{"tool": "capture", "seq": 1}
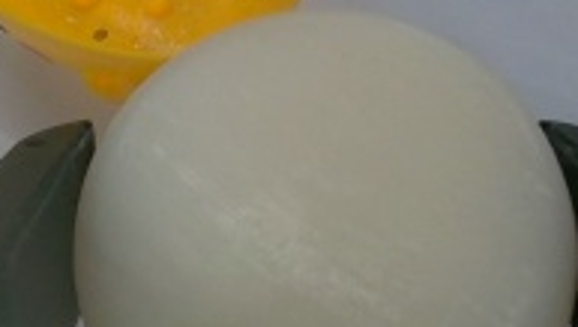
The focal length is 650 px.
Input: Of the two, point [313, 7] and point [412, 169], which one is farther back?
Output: Point [313, 7].
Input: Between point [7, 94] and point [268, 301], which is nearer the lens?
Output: Point [268, 301].
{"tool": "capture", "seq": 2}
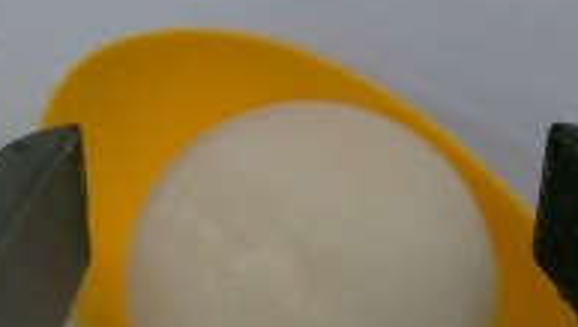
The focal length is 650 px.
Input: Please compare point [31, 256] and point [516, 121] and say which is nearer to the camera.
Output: Point [31, 256].
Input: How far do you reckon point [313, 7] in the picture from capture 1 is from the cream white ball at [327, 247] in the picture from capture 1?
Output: 140 mm.
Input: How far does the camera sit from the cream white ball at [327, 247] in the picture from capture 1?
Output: 73 mm.
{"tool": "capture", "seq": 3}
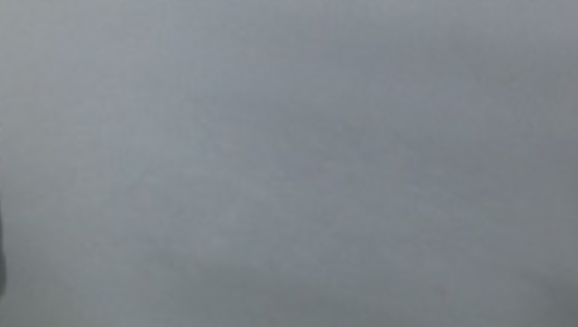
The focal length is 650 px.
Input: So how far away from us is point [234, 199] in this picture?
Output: 136 mm.
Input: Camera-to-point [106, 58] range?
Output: 159 mm.
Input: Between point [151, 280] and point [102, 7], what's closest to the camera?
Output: Point [151, 280].
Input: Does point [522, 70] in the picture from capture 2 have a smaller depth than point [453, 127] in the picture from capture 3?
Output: No.
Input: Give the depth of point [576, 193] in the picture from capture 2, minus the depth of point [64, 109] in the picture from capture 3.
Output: -64 mm.
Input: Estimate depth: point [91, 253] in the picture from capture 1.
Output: 80 mm.
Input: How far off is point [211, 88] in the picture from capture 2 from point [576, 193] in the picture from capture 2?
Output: 86 mm.
